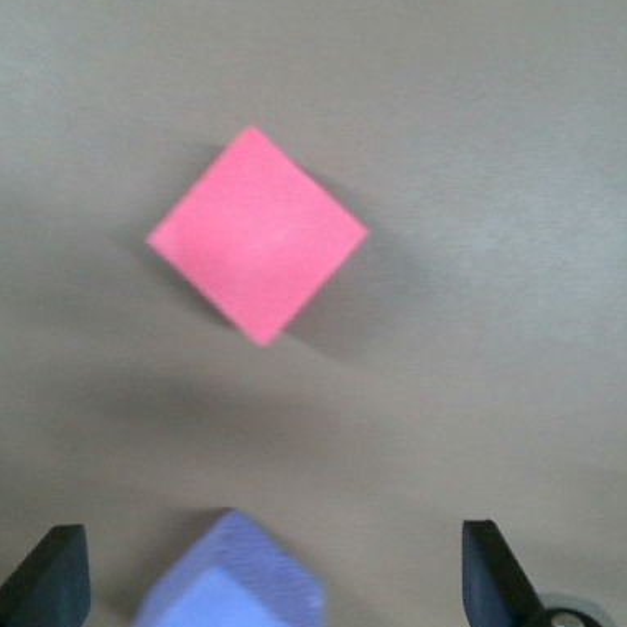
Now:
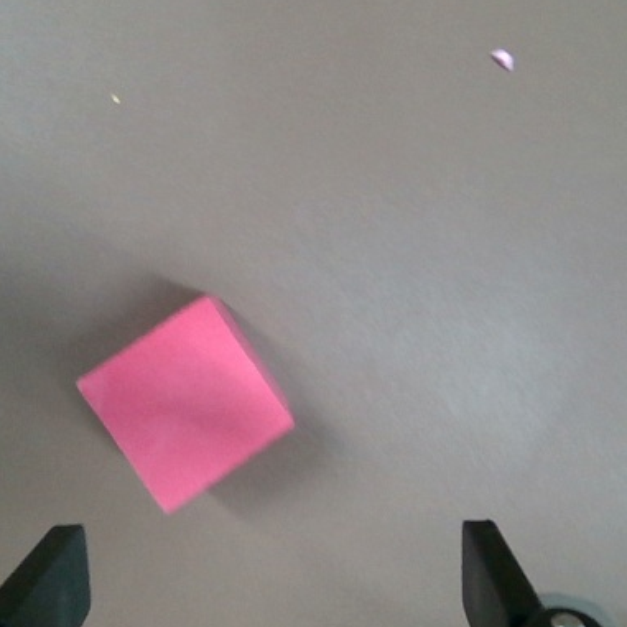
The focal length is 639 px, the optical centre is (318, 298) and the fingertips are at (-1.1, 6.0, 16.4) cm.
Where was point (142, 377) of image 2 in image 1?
[207, 219]
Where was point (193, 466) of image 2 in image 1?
[275, 299]
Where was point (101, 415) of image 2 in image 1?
[175, 264]
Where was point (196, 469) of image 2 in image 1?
[279, 302]
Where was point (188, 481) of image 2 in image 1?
[273, 313]
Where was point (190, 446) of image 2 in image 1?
[267, 276]
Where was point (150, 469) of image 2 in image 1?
[234, 306]
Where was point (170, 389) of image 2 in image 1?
[236, 227]
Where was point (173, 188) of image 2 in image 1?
[200, 52]
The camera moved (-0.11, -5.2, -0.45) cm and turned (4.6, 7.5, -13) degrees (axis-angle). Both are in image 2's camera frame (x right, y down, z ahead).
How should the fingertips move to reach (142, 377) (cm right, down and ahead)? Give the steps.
Match in image 1: (207, 219)
Lens distortion: small
Without the rotation = (207, 219) rotated by (-4.6, -7.5, 13) degrees = (136, 236)
Parallax in y = 236 − 377 = -141 px
Pixels from centre = 236 − 298 = -62 px
Depth = (focal length × move down − pixels from centre × move ahead) ÷ parallax = (639 × (-5.2) − (-62) × (-0.45)) ÷ (-141) = (-3322.8 − 27.9) ÷ (-141) = -3350.7 ÷ (-141) = 23.8 cm
Right of the camera = (x − centre x) × depth ÷ focal length = (142 − 318) × 23.8 ÷ 639 = -6.6 cm
Down from the camera = (y − centre y) × depth ÷ focal length = (377 − 298) × 23.8 ÷ 639 = 2.9 cm
From the fingertips = (right, down, depth) − fingertips = (-6.6, 2.9, 23.8) − (-1.1, 6.0, 16.4) = (-5.5, -3.1, 7.4) cm
Between the fingers? no
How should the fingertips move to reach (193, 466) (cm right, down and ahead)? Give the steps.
Match in image 1: (275, 299)
Lens distortion: small
Without the rotation = (275, 299) rotated by (-4.6, -7.5, 13) degrees = (185, 331)
Parallax in y = 331 − 466 = -135 px
Pixels from centre = 331 − 298 = 33 px
Depth = (focal length × move down − pixels from centre × move ahead) ÷ parallax = (639 × (-5.2) − 33 × (-0.45)) ÷ (-135) = (-3322.8 − (-14.85)) ÷ (-135) = -3307.95 ÷ (-135) = 24.5 cm
Right of the camera = (x − centre x) × depth ÷ focal length = (193 − 318) × 24.5 ÷ 639 = -4.8 cm
Down from the camera = (y − centre y) × depth ÷ focal length = (466 − 298) × 24.5 ÷ 639 = 6.4 cm
From the fingertips = (right, down, depth) − fingertips = (-4.8, 6.4, 24.5) − (-1.1, 6.0, 16.4) = (-3.7, 0.4, 8.1) cm
Between the fingers? no
